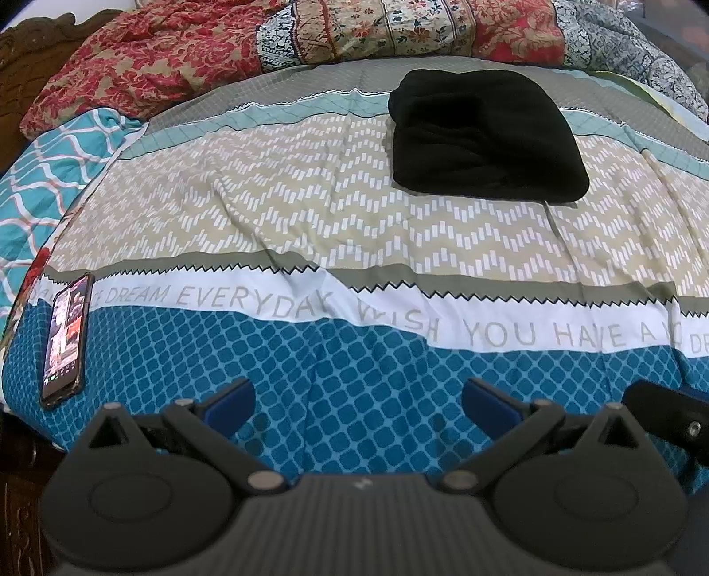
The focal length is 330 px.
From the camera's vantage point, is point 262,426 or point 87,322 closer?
point 262,426

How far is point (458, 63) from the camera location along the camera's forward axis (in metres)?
0.479

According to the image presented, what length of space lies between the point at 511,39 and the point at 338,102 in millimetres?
405

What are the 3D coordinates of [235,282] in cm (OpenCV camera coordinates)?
(-9.7, -1.7, 23.7)

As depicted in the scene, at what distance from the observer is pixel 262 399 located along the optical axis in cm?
19.0

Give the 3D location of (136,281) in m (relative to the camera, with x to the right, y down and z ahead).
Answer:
(-0.213, -0.022, 0.257)

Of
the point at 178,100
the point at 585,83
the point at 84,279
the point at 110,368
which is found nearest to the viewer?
the point at 110,368

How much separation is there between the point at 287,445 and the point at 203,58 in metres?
0.719

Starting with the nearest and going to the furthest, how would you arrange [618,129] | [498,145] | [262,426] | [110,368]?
1. [262,426]
2. [110,368]
3. [498,145]
4. [618,129]

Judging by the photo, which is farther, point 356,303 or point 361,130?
point 361,130

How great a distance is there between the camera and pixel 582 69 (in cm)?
47.0

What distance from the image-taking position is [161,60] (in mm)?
483

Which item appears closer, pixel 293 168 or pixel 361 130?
pixel 293 168

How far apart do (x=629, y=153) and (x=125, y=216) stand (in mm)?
666

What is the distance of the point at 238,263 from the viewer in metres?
0.249

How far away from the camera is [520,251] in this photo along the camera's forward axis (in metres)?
0.242

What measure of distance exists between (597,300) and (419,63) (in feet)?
1.715

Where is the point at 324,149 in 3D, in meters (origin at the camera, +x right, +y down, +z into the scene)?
(-0.043, -0.171, 0.334)

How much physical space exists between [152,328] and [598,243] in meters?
0.389

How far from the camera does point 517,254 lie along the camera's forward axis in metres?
0.240

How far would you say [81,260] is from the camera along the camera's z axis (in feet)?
0.984

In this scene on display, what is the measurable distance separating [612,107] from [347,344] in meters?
0.622

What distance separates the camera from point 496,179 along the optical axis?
0.879 ft
